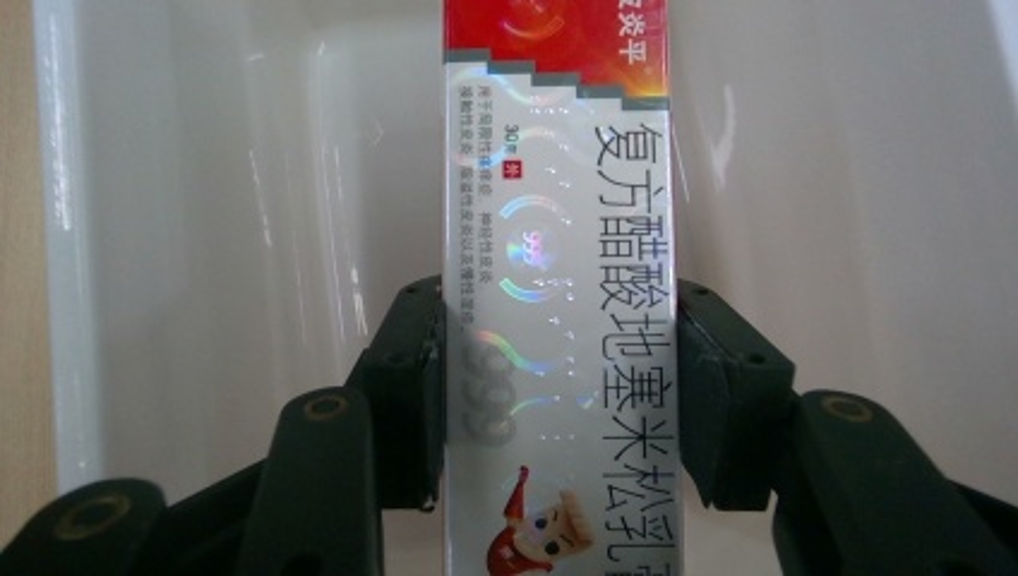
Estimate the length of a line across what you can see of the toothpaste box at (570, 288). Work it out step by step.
True size: about 3.8 cm
Endpoints: (445, 288), (673, 288)
Size in pixels = 673 - 445 = 228 px
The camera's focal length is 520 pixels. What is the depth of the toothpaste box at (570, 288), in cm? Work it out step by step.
Distance from the camera = focal length * true size / size in pixels = 520 * 3.8 / 228 = 8.7 cm
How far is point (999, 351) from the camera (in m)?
0.231
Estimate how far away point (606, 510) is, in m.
0.082
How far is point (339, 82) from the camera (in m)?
0.219
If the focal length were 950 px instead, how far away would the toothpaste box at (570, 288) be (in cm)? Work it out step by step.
Distance from the camera = focal length * true size / size in pixels = 950 * 3.8 / 228 = 15.8 cm
